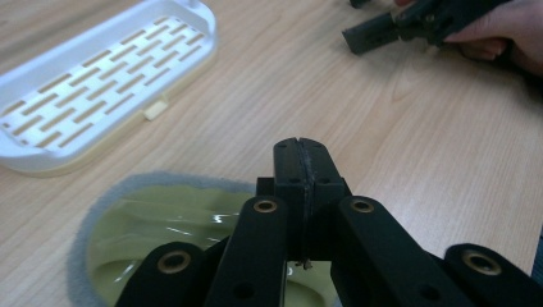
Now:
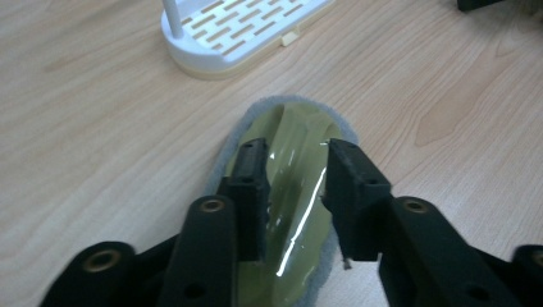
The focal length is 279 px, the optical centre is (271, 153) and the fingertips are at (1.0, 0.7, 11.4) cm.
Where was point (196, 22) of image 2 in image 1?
[29, 106]
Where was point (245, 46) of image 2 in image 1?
[90, 131]
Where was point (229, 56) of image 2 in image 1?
[68, 148]
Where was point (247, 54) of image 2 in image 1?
[94, 140]
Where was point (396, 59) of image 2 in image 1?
[284, 118]
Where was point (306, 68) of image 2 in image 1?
[177, 144]
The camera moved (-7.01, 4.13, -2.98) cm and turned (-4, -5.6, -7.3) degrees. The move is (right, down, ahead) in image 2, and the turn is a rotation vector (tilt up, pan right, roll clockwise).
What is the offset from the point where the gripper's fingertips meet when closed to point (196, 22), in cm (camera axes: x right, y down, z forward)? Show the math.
Same point in image 1: (29, 106)
Lens distortion: small
Corrected for the turn = (29, 106) rotated by (4, 5.6, 7.3) degrees = (78, 63)
Parallax in x = 78 - 196 = -118 px
Pixels from centre = 78 - 271 = -193 px
Depth = (focal length * move right - pixels from centre * move ahead) / parallax = (279 * (-7.01) - (-193) * (-2.98)) / (-118) = (-1955.79 - 575.14) / (-118) = -2530.93 / (-118) = 21.4 cm
Right of the camera = (x - centre x) * depth / focal length = (196 - 271) * 21.4 / 279 = -5.8 cm
Down from the camera = (y - centre y) * depth / focal length = (22 - 153) * 21.4 / 279 = -10.0 cm
Offset = (right, down, depth) - fingertips = (-5.8, -10.0, 21.4) - (1.0, 0.7, 11.4) = (-6.8, -10.7, 10.0) cm
Between the fingers? no
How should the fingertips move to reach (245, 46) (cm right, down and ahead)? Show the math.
Same point in image 1: (90, 131)
Lens distortion: small
Corrected for the turn = (90, 131) rotated by (4, 5.6, 7.3) degrees = (130, 93)
Parallax in x = 130 - 245 = -115 px
Pixels from centre = 130 - 271 = -141 px
Depth = (focal length * move right - pixels from centre * move ahead) / parallax = (279 * (-7.01) - (-141) * (-2.98)) / (-115) = (-1955.79 - 420.18) / (-115) = -2375.97 / (-115) = 20.7 cm
Right of the camera = (x - centre x) * depth / focal length = (245 - 271) * 20.7 / 279 = -1.9 cm
Down from the camera = (y - centre y) * depth / focal length = (46 - 153) * 20.7 / 279 = -7.9 cm
Offset = (right, down, depth) - fingertips = (-1.9, -7.9, 20.7) - (1.0, 0.7, 11.4) = (-2.9, -8.6, 9.3) cm
Between the fingers? no
